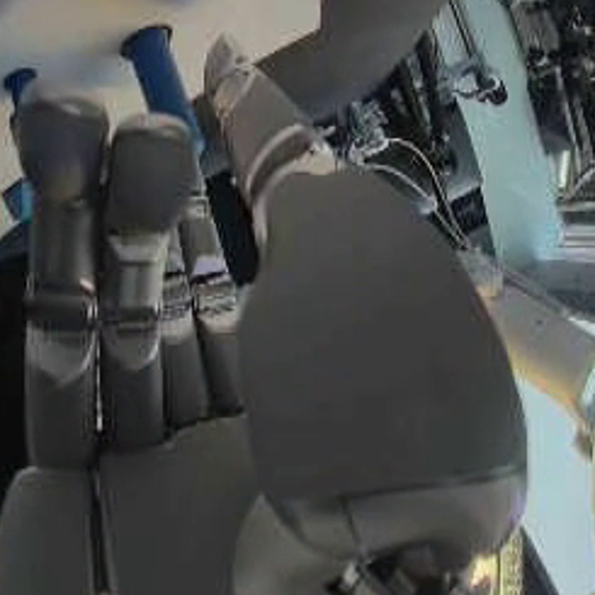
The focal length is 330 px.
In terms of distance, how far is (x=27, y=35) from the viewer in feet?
0.202

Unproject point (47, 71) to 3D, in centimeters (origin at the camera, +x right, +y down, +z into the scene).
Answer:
(-8.9, -6.1, 8.2)

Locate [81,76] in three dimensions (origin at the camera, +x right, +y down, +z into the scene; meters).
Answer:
(-0.086, -0.068, 0.098)

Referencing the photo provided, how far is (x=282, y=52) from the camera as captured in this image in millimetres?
205

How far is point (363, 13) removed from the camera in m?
0.201

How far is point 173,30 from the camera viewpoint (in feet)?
0.362

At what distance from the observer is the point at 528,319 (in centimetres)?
42.0

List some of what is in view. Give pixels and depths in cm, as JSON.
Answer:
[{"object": "blue peg", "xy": [156, 76], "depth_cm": 9.8}]

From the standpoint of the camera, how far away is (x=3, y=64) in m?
0.064

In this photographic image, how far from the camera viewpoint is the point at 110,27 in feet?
0.277

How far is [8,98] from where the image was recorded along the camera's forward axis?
0.079 m
